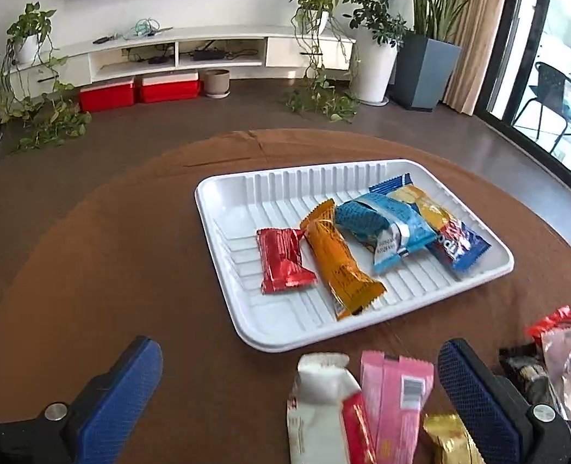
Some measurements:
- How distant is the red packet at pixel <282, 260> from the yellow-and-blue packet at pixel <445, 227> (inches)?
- approx. 6.2 in
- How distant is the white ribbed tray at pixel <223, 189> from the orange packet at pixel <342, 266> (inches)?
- approx. 5.2 in
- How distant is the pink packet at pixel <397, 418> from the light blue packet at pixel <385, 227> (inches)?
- approx. 6.4 in
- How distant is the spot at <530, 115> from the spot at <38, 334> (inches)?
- approx. 113.2 in
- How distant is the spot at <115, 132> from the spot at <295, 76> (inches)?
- approx. 45.9 in
